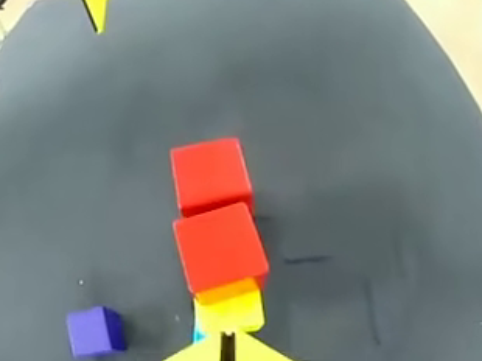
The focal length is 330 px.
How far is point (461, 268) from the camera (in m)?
0.233
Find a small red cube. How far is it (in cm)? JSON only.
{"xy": [221, 252], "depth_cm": 12.2}
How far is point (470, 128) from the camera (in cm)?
29.8
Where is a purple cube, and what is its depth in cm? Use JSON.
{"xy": [94, 327], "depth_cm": 19.0}
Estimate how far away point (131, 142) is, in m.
0.288
